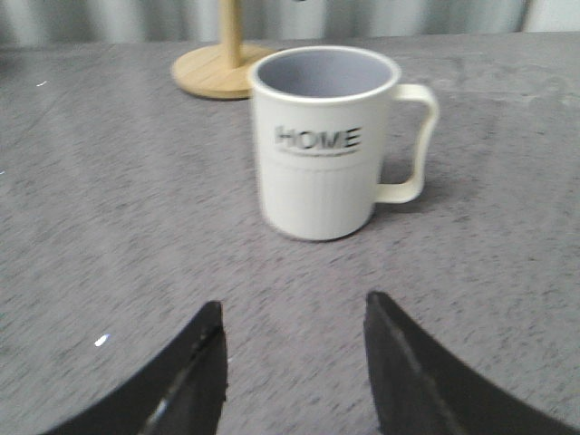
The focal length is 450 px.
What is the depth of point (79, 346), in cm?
22.7
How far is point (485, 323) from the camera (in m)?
0.236
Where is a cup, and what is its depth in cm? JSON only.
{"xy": [303, 189], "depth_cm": 26.3}
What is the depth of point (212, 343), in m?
0.094
